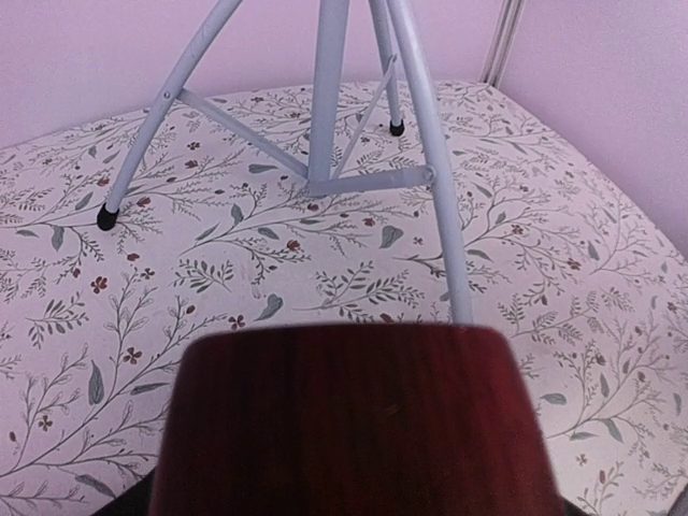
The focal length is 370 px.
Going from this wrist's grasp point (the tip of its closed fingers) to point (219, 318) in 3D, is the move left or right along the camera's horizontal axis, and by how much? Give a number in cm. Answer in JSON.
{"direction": "left", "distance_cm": 9.1}

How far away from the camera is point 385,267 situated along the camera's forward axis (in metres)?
0.312

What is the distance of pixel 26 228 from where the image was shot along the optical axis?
290 millimetres

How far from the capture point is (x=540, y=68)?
1.952 ft

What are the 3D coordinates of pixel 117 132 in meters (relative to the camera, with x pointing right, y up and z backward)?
(-0.304, 0.165, -0.418)

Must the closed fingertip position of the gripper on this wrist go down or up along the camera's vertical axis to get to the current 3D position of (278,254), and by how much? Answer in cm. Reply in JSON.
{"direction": "up", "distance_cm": 5.1}

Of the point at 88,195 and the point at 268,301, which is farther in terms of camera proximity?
the point at 88,195

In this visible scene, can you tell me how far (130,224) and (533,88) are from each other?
0.742 metres

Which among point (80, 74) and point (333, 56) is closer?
point (333, 56)

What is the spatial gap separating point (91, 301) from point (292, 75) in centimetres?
45.7

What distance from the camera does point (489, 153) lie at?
472mm

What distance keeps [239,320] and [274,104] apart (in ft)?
1.157

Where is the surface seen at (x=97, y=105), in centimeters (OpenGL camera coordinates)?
(-36.1, 21.9, -43.1)

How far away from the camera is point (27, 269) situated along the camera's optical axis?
25.9 centimetres

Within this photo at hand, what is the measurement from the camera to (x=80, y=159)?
37.3cm

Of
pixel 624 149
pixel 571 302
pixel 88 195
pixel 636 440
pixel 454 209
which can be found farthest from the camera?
pixel 624 149

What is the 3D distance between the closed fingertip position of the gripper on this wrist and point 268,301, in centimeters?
19.1

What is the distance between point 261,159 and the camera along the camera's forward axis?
0.397m

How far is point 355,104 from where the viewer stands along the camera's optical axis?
517mm

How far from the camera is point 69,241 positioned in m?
0.288

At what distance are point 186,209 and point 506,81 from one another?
702mm

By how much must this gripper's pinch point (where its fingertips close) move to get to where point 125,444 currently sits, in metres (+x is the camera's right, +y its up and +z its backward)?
(-0.139, -0.071, -0.092)

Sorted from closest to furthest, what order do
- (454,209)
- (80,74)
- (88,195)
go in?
1. (454,209)
2. (88,195)
3. (80,74)

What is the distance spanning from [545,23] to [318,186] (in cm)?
62.9

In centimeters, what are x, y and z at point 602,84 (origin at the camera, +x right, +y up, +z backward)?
(46.2, 29.9, -48.6)

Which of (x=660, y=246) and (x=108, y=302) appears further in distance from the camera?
(x=660, y=246)

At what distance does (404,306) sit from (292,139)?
0.259 meters
